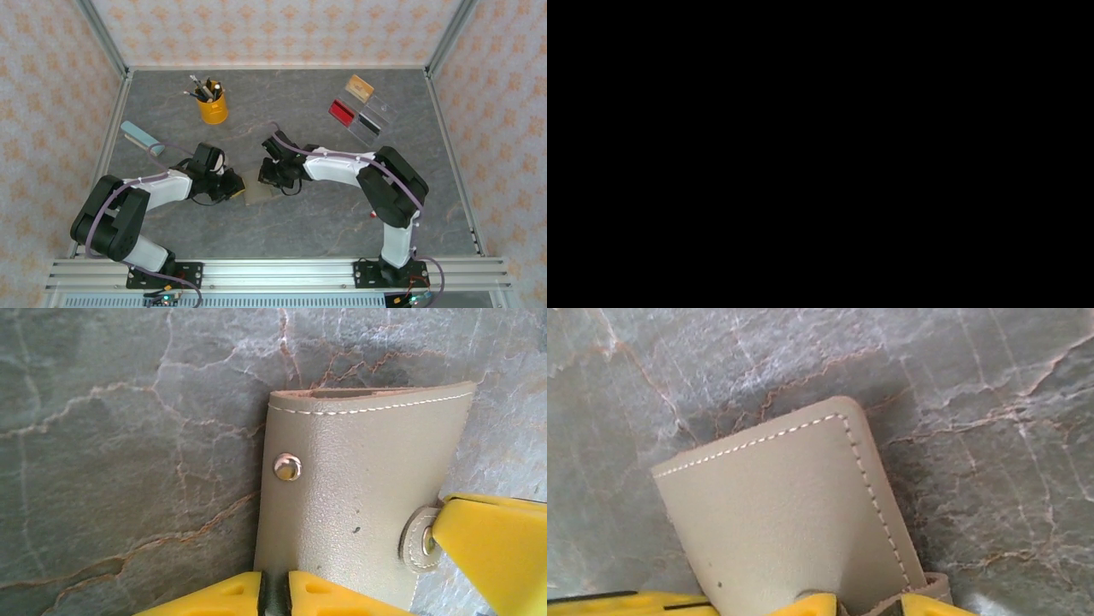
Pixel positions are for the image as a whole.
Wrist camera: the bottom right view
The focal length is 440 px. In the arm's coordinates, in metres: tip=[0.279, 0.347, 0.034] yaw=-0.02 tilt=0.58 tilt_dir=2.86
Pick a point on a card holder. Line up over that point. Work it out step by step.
Card holder: pixel (777, 507)
Where the gripper would land: (875, 613)
Error right in the image: about -0.025 m
Error up in the image: about 0.017 m
Image right, in the arm's axes = (cos(yaw), sin(yaw)) = (cos(-0.02), sin(-0.02)) = (1.000, -0.020)
Image up, in the arm's axes = (-sin(yaw), cos(yaw)) = (0.020, 1.000)
Move = error right * image right + error up * image up = -0.025 * (1.000, -0.020) + 0.017 * (0.020, 1.000) = (-0.025, 0.018) m
New position = tip + move = (0.279, 0.347) + (-0.025, 0.018) = (0.254, 0.365) m
Distance to move = sqrt((-0.025)^2 + 0.018^2) = 0.031 m
Lined up already (within 0.02 m)? 0.031 >= 0.02, so no
